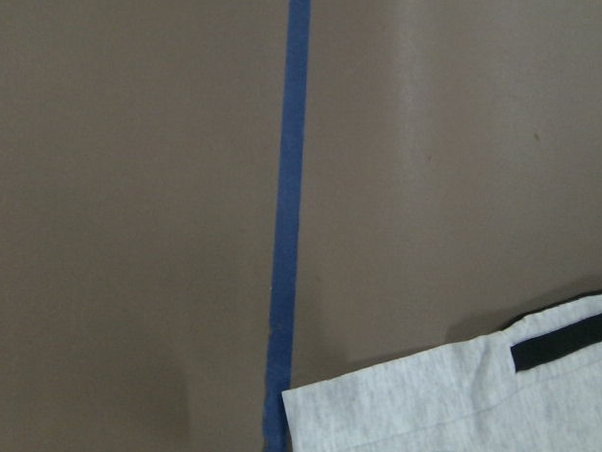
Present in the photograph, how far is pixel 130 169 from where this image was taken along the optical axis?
184 millimetres

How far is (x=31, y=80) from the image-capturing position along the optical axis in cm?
18.4

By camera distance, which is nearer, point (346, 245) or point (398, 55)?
point (346, 245)

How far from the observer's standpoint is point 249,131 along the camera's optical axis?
196 millimetres

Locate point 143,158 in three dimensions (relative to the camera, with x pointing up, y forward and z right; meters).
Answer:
(0.028, 0.186, -0.065)

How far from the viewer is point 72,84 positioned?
186 mm

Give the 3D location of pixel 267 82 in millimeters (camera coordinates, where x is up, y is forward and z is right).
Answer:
(64, 202, -15)

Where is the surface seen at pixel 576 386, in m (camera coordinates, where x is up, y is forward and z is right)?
(-0.072, 0.201, 0.123)

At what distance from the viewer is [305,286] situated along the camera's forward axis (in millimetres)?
189

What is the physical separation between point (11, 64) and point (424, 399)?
21.8 centimetres

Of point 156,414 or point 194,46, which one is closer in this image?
point 156,414

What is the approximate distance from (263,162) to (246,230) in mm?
31

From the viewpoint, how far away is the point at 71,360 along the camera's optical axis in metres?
0.17

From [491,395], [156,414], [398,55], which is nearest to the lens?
[156,414]

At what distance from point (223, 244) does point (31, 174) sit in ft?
0.26

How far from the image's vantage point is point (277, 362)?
0.18 m

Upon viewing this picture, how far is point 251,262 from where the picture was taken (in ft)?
0.61

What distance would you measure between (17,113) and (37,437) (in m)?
0.12

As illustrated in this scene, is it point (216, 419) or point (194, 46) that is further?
point (194, 46)

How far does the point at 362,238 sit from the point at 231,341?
0.07 m

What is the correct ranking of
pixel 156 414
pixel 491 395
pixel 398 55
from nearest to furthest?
pixel 156 414, pixel 491 395, pixel 398 55

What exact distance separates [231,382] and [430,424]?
0.08 metres

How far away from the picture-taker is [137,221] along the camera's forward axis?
18.1cm
